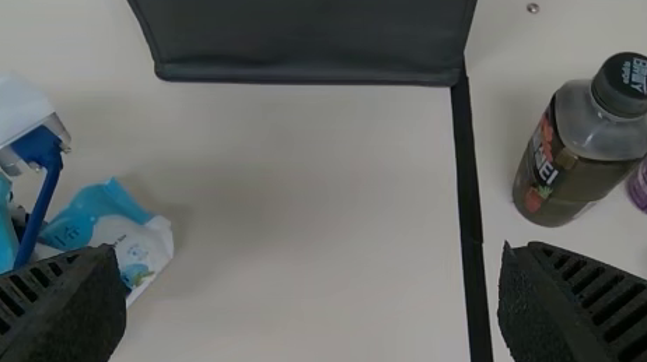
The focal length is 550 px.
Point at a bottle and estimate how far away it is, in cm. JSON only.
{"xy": [591, 137], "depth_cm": 36.9}
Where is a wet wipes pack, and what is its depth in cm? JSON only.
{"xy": [102, 214], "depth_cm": 40.9}
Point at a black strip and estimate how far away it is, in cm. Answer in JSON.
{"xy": [464, 133], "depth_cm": 52.3}
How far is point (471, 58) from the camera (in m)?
0.563
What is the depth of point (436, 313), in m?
0.448
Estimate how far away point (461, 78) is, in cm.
55.1
